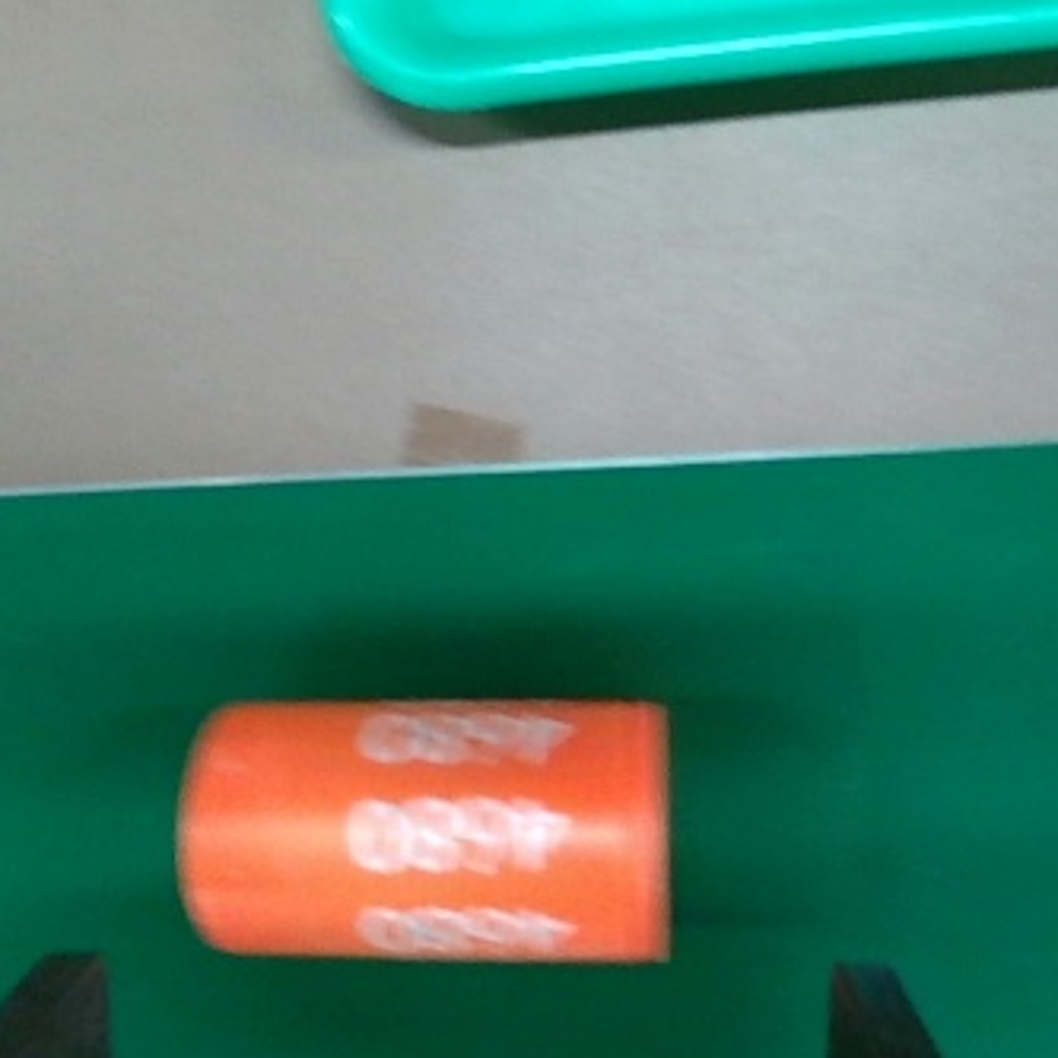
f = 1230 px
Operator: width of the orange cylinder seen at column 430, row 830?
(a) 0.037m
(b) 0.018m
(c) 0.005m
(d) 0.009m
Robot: (a) 0.037m
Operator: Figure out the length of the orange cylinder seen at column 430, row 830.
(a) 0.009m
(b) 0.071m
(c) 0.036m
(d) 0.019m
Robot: (b) 0.071m
